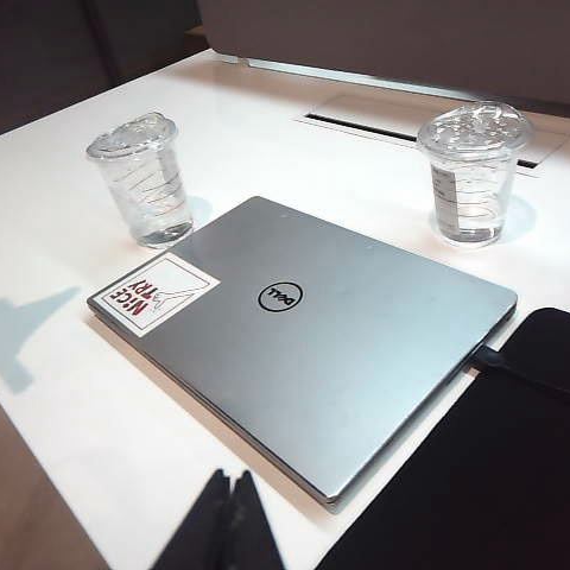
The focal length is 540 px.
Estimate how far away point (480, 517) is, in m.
0.309
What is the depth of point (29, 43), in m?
2.584
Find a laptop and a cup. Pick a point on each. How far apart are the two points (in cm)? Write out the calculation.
Laptop: pixel (311, 331), depth: about 43.6 cm
Cup: pixel (473, 143), depth: about 45.6 cm
Gap across the image: about 20.9 cm
Depth gap = 45.6 - 43.6 = 2.0 cm
Straight-line distance = sqrt(gap across the image^2 + depth gap^2) = sqrt(20.9^2 + 2.0^2) = 21.0 cm
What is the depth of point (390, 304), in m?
0.446
